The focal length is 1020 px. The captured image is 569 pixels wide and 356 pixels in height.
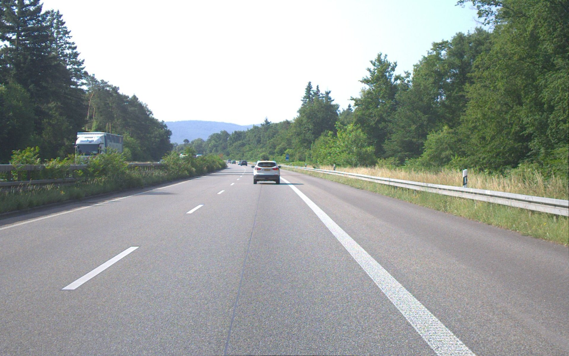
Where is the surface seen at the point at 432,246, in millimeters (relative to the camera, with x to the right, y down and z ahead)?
(2613, 1257, 17722)

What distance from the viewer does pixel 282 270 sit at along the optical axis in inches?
549

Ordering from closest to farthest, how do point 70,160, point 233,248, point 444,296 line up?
point 444,296
point 233,248
point 70,160

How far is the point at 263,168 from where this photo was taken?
6706cm

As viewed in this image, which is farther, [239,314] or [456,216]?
[456,216]

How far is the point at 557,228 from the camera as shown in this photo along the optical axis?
1997 centimetres

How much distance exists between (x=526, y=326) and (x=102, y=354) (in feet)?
12.9

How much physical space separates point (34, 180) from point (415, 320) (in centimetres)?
2429

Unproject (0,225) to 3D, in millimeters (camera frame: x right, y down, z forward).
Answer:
(-6266, 1124, 22536)

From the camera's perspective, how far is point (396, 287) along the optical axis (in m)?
12.1

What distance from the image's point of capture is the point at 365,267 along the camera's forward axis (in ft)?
47.1

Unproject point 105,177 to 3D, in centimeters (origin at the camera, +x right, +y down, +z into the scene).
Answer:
(-756, 15, 4345)

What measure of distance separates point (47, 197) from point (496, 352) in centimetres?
2428

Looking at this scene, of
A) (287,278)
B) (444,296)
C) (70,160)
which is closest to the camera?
(444,296)

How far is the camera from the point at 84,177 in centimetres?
4015

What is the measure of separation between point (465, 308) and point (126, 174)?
125 ft

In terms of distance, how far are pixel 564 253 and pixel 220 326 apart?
904cm

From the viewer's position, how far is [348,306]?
10.5m

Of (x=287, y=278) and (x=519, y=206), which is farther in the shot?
(x=519, y=206)

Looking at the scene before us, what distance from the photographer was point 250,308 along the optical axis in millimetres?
10229

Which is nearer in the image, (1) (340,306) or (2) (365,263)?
(1) (340,306)

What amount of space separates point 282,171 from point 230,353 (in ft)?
194

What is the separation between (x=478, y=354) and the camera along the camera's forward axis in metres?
7.96
